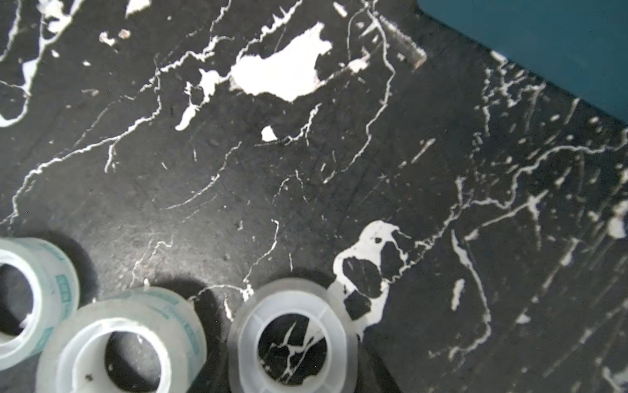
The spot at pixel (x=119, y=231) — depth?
0.096 m

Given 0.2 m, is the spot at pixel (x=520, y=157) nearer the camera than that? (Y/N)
Y

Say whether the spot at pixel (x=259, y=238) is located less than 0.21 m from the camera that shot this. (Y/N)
Y

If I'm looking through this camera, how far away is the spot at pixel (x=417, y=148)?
0.110 m

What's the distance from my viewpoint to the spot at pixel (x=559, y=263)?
0.110 m

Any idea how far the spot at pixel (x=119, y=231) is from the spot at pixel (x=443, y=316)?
0.124 m

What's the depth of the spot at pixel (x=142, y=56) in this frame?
0.103 m

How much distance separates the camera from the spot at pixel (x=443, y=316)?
0.104 m

